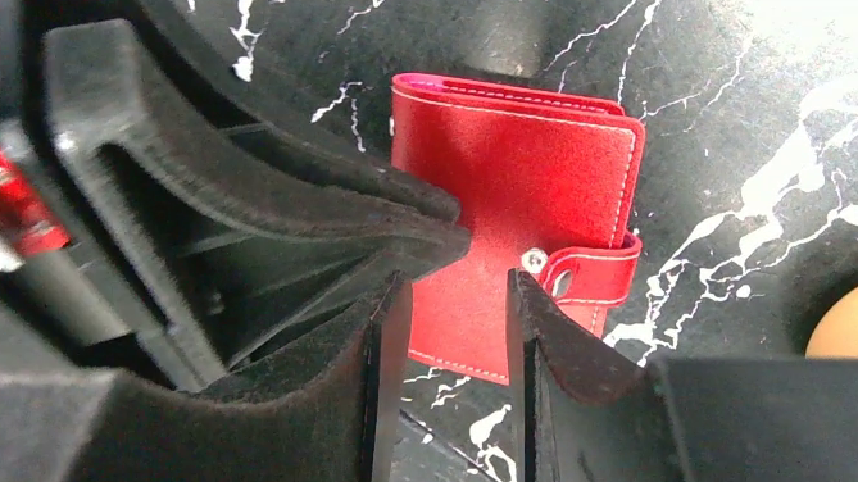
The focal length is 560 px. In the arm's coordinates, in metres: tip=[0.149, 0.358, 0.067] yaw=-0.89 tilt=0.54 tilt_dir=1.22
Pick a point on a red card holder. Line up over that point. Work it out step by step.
Red card holder: pixel (530, 153)
Where the gripper would land: (503, 209)
Offset right in the image: about 0.012 m
Offset up in the image: about 0.026 m
Image right, in the arm's axes = (cos(yaw), sin(yaw)) = (cos(-0.89), sin(-0.89)) = (0.629, -0.777)
Image up, in the arm's axes = (-sin(yaw), cos(yaw)) = (0.777, 0.629)
Move = offset right * image right + offset up * image up = 0.012 * (0.629, -0.777) + 0.026 * (0.777, 0.629) = (0.028, 0.007) m
Goal = tip + move = (0.149, 0.358) + (0.028, 0.007) = (0.177, 0.365) m
Length of the move = sqrt(0.028^2 + 0.007^2) = 0.029 m
Already lined up (within 0.02 m)? 0.029 >= 0.02, so no
